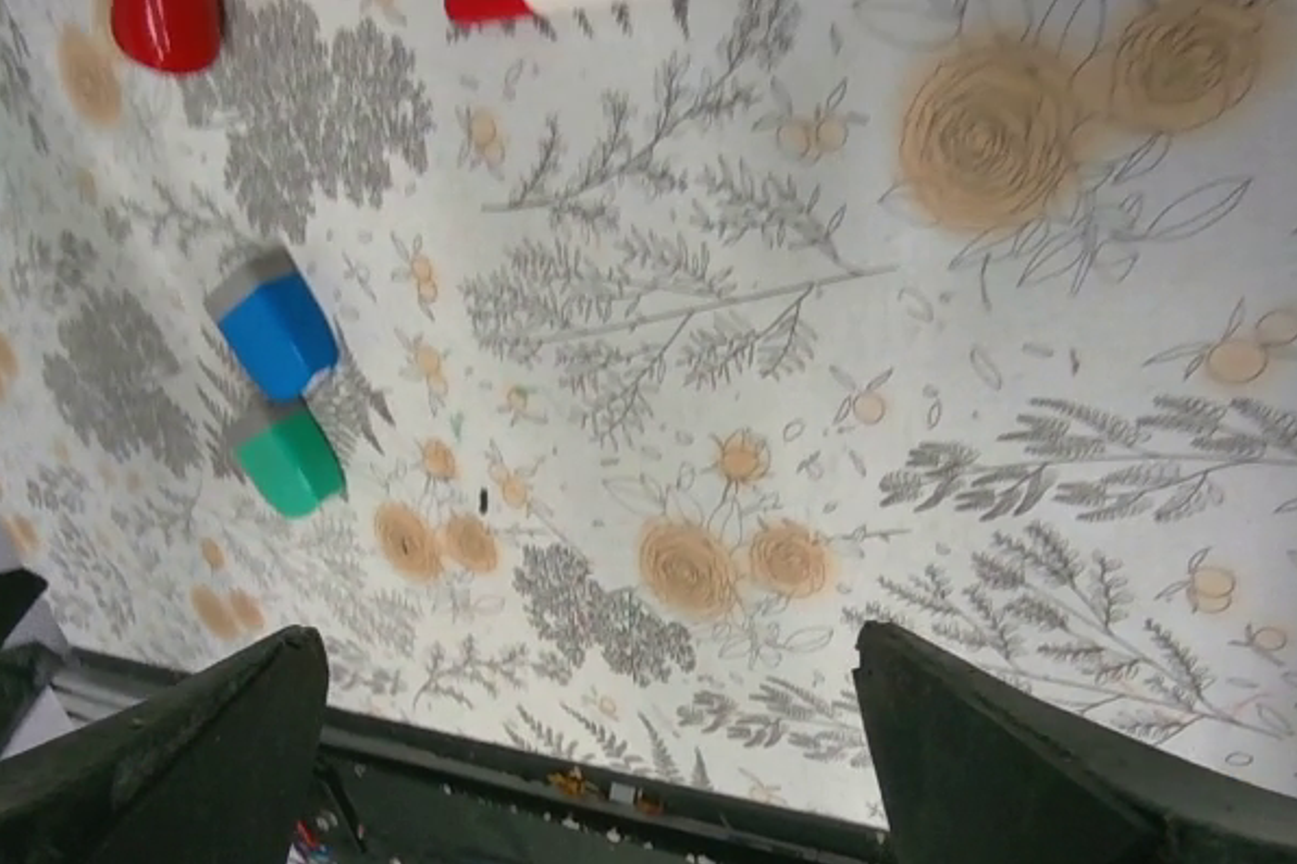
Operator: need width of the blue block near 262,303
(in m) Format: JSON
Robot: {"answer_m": 0.041}
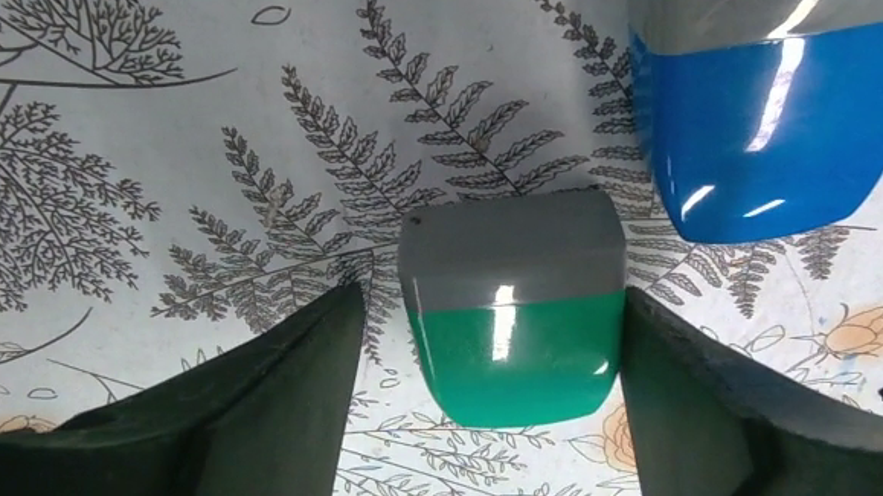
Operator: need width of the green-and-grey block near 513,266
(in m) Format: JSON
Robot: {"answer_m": 0.041}
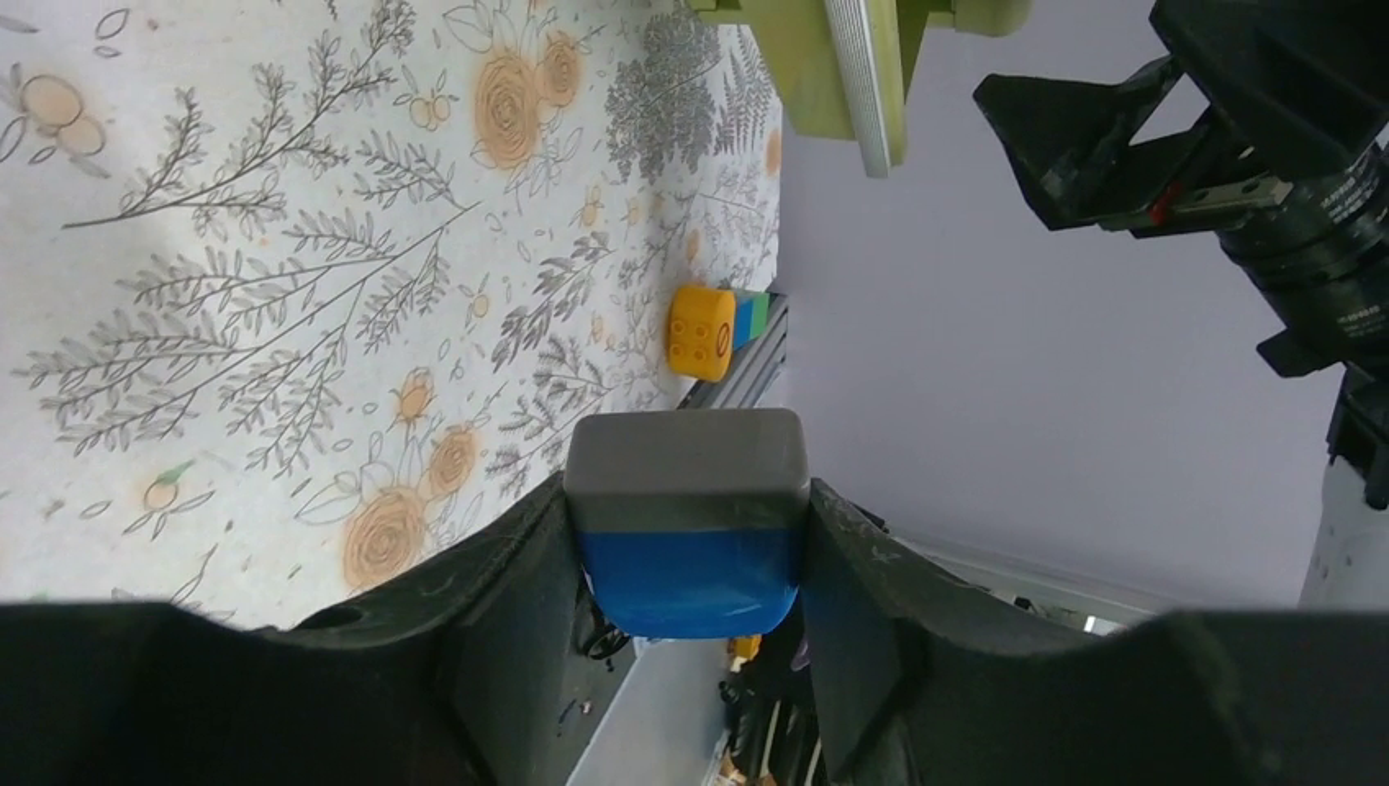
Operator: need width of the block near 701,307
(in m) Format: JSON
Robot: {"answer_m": 0.043}
